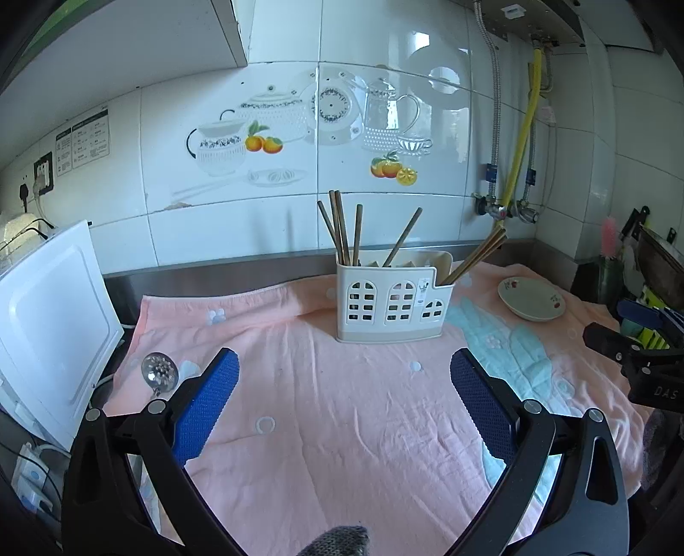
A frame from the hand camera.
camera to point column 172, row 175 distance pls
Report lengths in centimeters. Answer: Estimated at 36.7 centimeters.
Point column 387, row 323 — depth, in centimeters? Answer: The depth is 42.1 centimeters.
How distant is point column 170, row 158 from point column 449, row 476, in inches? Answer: They're about 24.4 inches apart.
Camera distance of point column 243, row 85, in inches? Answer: It's 13.1 inches away.
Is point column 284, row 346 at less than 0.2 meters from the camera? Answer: No.
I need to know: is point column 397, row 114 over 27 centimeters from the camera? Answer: Yes.
